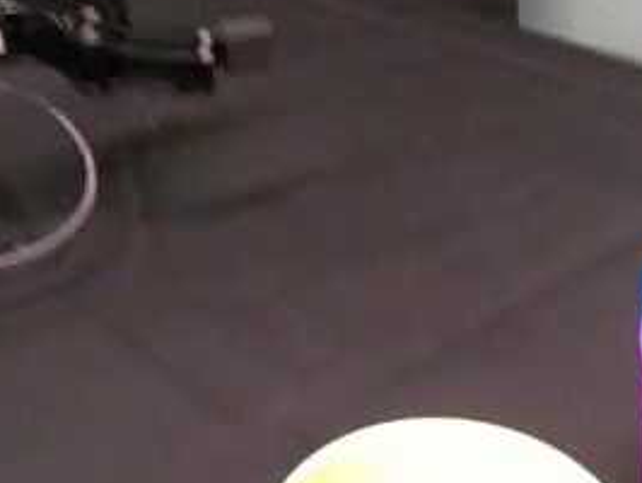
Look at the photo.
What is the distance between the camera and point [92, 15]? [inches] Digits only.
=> 14.5
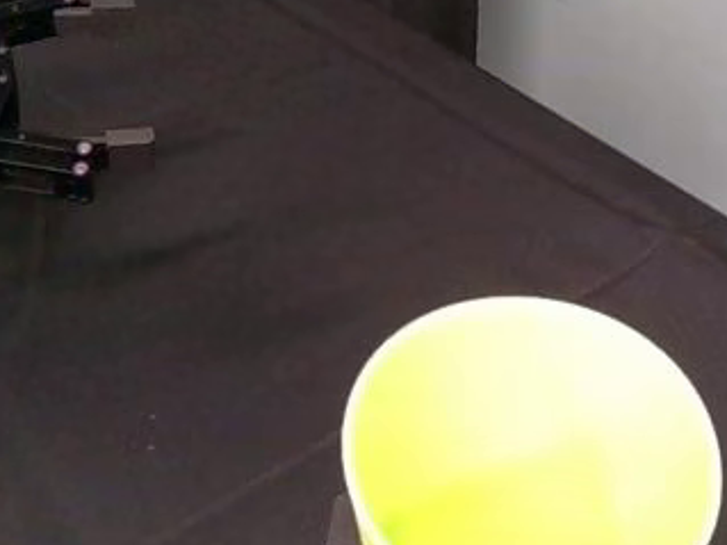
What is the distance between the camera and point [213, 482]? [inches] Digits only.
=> 13.5
